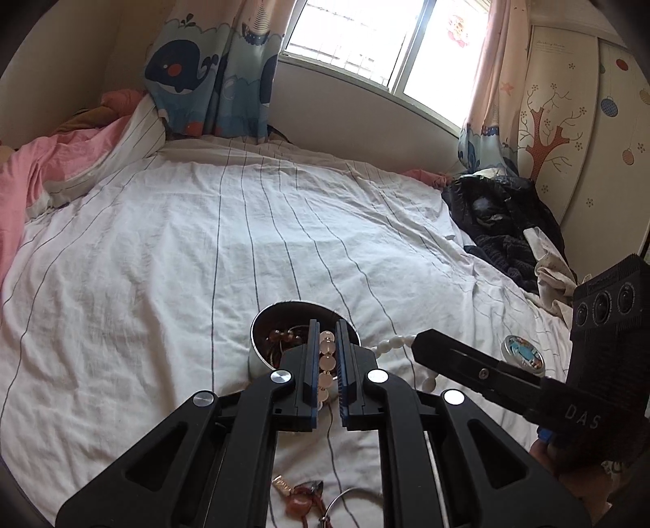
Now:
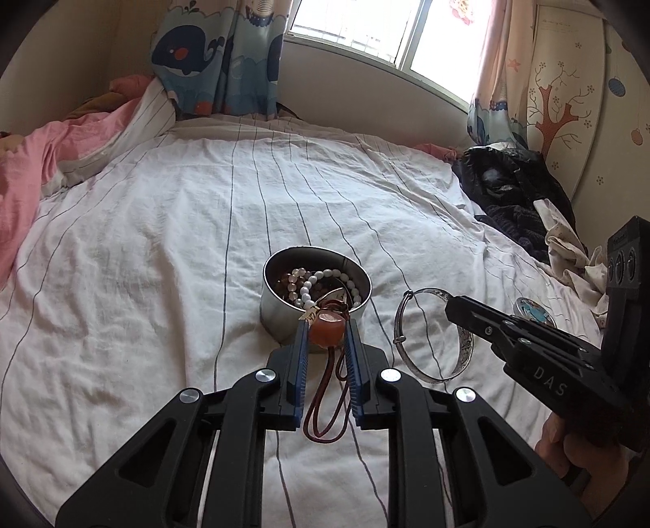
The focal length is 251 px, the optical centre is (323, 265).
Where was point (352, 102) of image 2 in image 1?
[343, 127]
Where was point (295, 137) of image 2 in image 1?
[284, 164]
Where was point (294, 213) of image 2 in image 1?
[282, 254]
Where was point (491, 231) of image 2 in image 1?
[481, 263]
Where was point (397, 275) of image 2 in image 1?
[386, 325]
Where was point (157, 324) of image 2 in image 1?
[145, 382]
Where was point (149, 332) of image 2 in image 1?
[138, 390]
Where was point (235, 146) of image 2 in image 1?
[224, 172]
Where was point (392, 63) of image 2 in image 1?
[385, 86]
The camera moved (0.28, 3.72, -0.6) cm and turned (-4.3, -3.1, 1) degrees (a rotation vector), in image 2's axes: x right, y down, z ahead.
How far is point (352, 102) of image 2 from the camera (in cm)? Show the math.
In image 1: (343, 127)
Lens distortion: too large to triangulate
Depth ≈ 96.2 cm
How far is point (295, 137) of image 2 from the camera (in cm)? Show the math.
In image 1: (284, 164)
Lens distortion: too large to triangulate
Depth ≈ 73.6 cm
